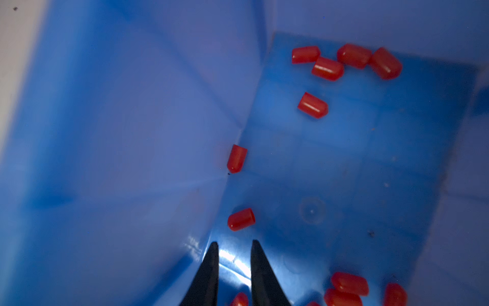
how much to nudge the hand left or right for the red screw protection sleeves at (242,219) right: 0.3 centimeters
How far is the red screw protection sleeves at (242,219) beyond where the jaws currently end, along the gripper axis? 2.5 centimeters
